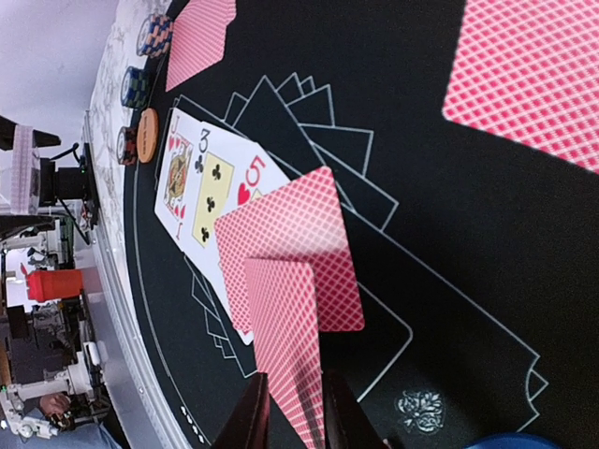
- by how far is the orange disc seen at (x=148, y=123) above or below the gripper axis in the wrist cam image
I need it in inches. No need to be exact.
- up 2 inches
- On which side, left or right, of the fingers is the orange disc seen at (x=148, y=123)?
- left
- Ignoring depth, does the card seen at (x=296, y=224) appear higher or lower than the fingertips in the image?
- higher
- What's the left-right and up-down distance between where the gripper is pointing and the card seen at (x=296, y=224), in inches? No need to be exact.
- right 0 inches / up 1 inch
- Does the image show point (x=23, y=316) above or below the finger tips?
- above
